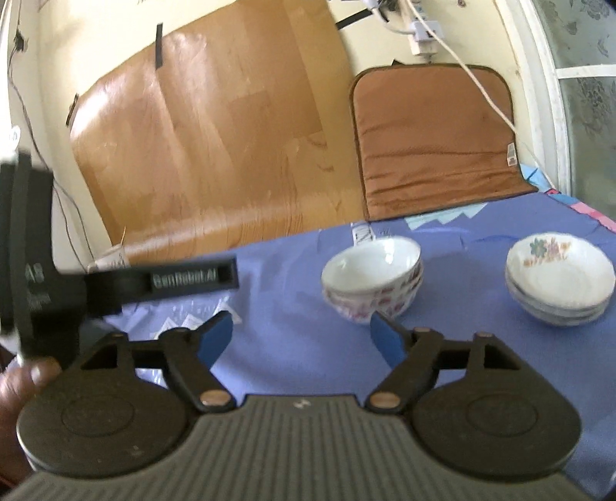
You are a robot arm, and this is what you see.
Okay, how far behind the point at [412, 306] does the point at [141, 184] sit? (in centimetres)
39.8 cm.
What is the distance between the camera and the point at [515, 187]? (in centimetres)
46.0 cm.
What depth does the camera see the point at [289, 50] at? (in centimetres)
48.8 cm.
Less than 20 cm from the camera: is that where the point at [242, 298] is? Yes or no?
No.
